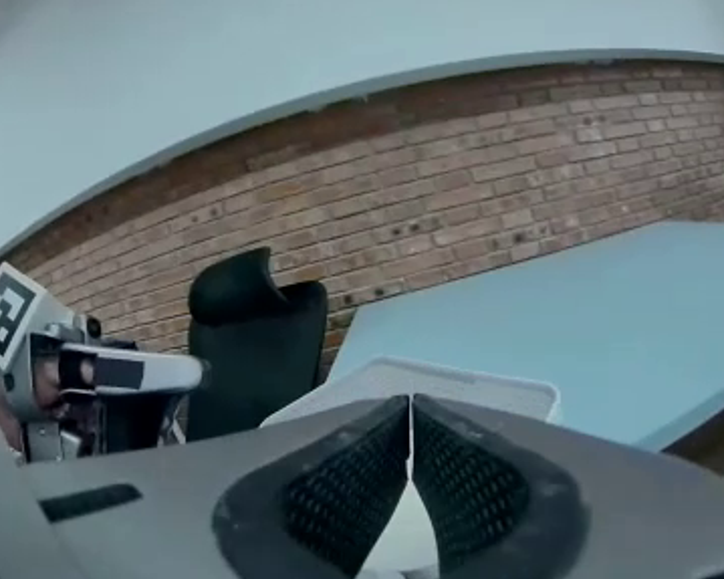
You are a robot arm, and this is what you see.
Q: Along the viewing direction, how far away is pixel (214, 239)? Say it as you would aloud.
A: One hundred eight centimetres
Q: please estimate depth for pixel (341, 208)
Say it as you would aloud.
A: One hundred centimetres
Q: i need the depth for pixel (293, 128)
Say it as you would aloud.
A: Ninety-six centimetres
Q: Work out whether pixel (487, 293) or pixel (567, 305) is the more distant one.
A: Pixel (487, 293)
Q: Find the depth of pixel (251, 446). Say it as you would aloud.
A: Eight centimetres
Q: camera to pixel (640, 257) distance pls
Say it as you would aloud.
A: Sixty centimetres
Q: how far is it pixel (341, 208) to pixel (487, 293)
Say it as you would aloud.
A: Fifty-five centimetres
